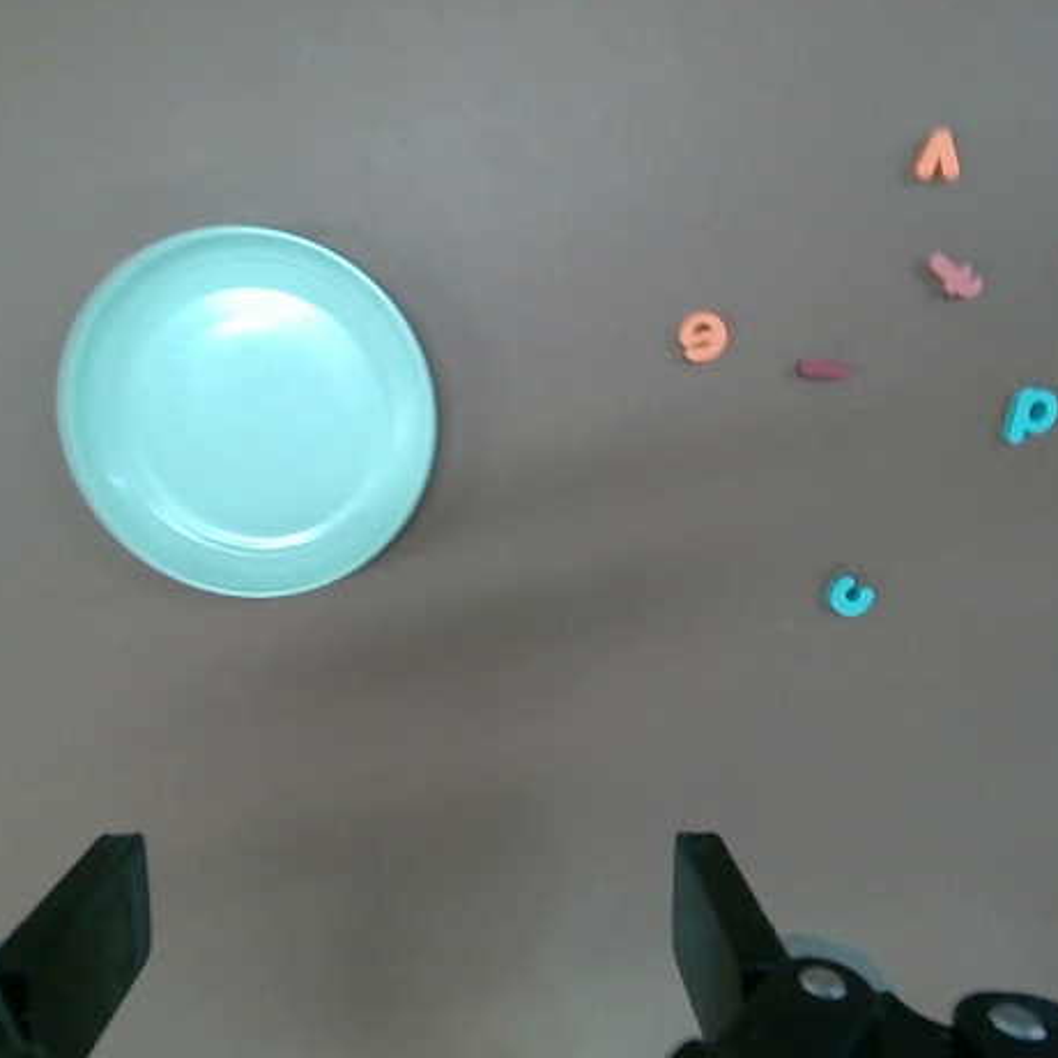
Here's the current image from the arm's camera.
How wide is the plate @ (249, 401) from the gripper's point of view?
~20.1 cm
